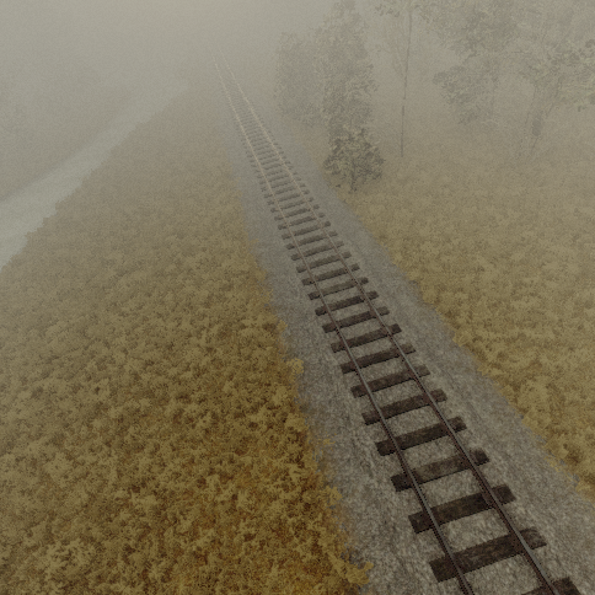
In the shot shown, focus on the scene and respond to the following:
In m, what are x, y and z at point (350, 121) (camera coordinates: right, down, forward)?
(3.47, -11.60, 26.49)

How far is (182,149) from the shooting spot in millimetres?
33632

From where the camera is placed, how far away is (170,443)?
12563 millimetres

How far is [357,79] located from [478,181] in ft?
32.6

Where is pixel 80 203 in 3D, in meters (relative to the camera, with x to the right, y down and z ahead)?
(-16.28, -7.02, 29.03)

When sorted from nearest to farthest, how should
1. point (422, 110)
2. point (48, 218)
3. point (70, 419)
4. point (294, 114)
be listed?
point (70, 419), point (48, 218), point (422, 110), point (294, 114)

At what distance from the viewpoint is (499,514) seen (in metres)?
9.10

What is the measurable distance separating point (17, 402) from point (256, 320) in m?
9.80

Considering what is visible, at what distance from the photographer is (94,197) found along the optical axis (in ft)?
96.4

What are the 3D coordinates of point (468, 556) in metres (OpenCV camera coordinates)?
(3.74, 5.67, 8.60)

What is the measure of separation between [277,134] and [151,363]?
22.5 meters

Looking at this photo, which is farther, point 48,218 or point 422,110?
point 422,110

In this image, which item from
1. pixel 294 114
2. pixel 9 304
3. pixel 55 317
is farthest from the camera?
pixel 294 114

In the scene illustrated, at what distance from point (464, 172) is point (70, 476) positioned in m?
23.5

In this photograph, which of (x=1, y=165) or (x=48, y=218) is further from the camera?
(x=1, y=165)

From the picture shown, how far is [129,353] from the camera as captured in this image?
15.9 m

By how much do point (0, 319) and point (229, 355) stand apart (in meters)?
13.5

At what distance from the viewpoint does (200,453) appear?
12.0 meters

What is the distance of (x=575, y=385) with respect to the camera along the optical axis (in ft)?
39.5

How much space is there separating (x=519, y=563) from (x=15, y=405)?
1746 centimetres

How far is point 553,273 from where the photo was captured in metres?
15.4

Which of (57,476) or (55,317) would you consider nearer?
(57,476)
